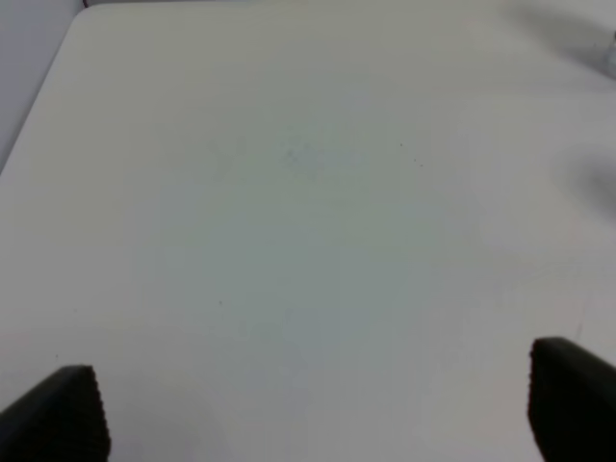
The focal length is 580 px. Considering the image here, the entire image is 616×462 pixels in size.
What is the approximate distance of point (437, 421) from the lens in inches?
12.53

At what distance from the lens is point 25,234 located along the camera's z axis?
40.6 centimetres

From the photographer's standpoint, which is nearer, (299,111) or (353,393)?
(353,393)

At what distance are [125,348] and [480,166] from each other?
28.1 cm

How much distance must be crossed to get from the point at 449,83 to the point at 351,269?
0.22 m

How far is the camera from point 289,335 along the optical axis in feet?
1.16

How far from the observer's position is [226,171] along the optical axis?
1.451 feet

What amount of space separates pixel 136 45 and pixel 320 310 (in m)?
0.33

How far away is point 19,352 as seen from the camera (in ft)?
1.14

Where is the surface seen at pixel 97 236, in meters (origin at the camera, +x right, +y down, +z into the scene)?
(-0.149, 0.001, 0.404)

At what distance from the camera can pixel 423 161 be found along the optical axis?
1.463 feet

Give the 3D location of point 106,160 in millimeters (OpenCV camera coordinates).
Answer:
(-159, -57, 451)

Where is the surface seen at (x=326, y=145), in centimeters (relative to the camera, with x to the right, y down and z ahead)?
(1.0, -7.0, 45.9)

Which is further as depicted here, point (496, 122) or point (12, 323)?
point (496, 122)

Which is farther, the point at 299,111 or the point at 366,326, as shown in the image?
the point at 299,111

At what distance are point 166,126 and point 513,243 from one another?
282 mm

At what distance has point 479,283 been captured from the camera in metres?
0.38

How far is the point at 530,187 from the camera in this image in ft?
1.40

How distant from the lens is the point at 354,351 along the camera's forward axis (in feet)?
1.13

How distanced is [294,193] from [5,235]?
0.20m

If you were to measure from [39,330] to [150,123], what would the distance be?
0.19m
